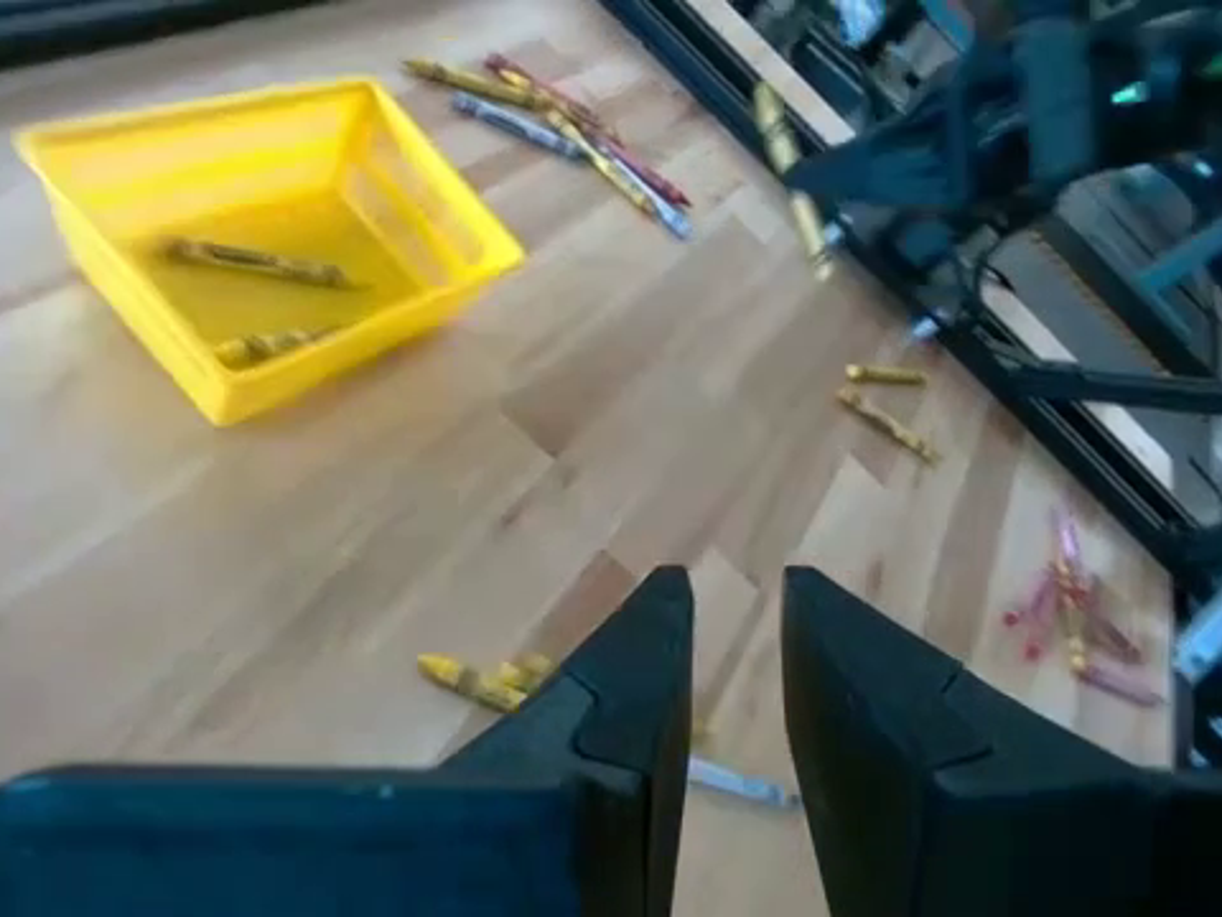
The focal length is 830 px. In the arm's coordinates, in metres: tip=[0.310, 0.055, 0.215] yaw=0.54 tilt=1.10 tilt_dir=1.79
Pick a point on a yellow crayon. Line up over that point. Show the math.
Yellow crayon: pixel (444, 671)
Where the gripper would land: (326, 893)
Offset right in the image ≈ 0.024 m
Offset up in the image ≈ 0.079 m
Image right, in the arm's axes = (cos(yaw), sin(yaw)) = (cos(0.54), sin(0.54)) = (0.858, 0.514)
Image up, in the arm's axes = (-sin(yaw), cos(yaw)) = (-0.514, 0.858)
Move = offset right × image right + offset up × image up = 0.024 × (0.858, 0.514) + 0.079 × (-0.514, 0.858) = (-0.020, 0.080) m
New position = tip + move = (0.310, 0.055) + (-0.020, 0.080) = (0.290, 0.135) m
Length of the move = √((-0.020)² + 0.080²) = 0.082 m
Lined up already (within 0.02 m)? 0.082 ≥ 0.02, so no
